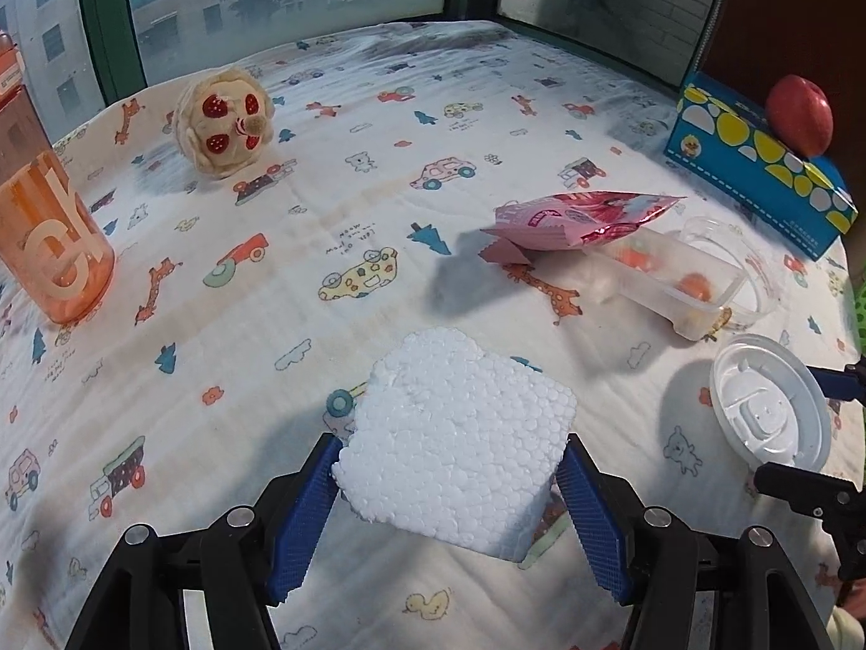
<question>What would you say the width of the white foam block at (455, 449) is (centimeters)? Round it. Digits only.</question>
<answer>6</answer>
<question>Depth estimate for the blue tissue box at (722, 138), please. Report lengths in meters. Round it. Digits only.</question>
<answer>0.27</answer>
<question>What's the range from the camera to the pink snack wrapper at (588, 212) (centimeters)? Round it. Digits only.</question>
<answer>21</answer>
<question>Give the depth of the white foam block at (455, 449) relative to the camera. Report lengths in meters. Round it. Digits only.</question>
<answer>0.10</answer>
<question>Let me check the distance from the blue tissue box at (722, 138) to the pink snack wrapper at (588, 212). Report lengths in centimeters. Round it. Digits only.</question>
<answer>23</answer>
